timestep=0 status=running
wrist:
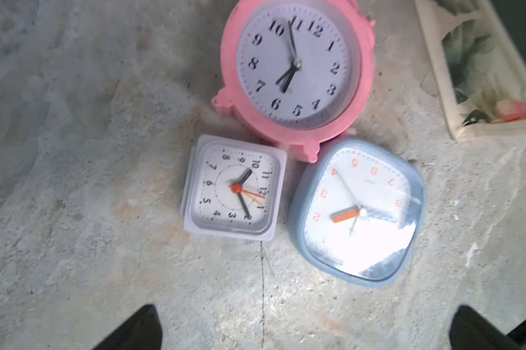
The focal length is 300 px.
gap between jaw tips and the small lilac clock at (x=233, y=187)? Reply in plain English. The gap from the gripper tips to the small lilac clock at (x=233, y=187) is around 0.128 meters.
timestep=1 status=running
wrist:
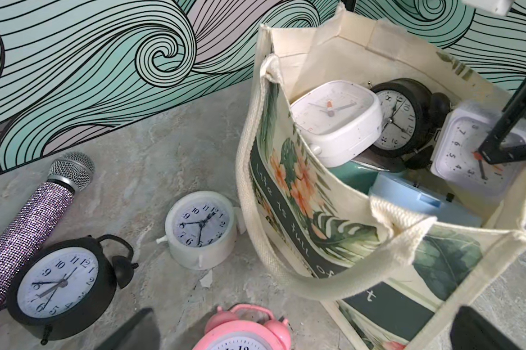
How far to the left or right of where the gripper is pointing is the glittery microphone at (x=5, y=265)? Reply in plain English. With respect to the gripper tips, the lateral displacement of the glittery microphone at (x=5, y=265) is 0.327 meters left.
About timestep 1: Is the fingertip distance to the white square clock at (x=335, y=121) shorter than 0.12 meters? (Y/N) N
